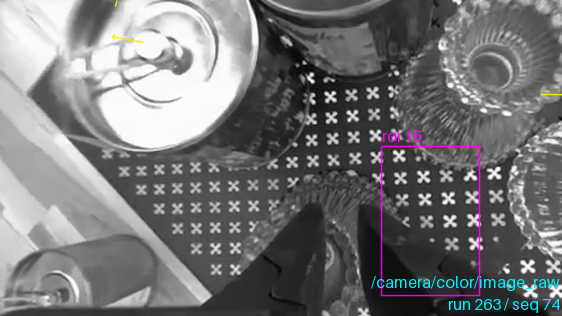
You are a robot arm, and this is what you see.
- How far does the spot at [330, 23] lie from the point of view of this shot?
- ~12.7 centimetres
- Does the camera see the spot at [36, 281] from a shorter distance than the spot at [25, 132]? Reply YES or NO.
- YES
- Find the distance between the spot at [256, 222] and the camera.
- ~21.7 centimetres
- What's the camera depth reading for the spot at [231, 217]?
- ~22.1 centimetres
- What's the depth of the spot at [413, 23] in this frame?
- ~15.0 centimetres
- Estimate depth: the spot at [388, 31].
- ~14.4 centimetres
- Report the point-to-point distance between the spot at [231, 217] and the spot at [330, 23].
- ~12.7 centimetres
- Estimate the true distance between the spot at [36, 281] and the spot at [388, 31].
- ~30.7 centimetres
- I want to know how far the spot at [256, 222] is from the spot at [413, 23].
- ~12.6 centimetres
